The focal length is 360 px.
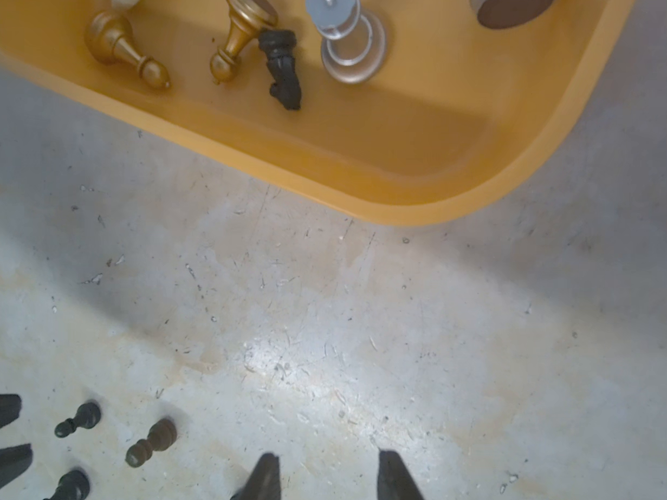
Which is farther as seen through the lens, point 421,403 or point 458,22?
point 421,403

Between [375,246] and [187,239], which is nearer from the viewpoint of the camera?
[375,246]

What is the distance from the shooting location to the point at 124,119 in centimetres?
13.1

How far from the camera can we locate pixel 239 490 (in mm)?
213

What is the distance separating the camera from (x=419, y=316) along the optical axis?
17.5 centimetres

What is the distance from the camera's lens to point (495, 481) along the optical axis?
174 millimetres

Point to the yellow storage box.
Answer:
(379,176)

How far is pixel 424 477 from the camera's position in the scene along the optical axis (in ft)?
0.600

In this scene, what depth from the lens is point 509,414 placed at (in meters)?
0.169

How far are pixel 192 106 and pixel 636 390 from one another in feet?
0.789

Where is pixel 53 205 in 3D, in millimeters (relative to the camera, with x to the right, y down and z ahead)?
(-177, -26, 229)

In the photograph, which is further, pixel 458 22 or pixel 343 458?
pixel 343 458

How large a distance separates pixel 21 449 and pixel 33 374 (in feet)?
0.426

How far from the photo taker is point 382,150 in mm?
168

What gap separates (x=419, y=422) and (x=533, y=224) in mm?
102

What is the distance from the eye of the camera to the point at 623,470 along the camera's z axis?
0.521 ft

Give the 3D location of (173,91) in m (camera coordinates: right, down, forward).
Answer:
(-0.086, -0.079, 0.193)

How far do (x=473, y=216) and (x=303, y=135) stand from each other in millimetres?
88
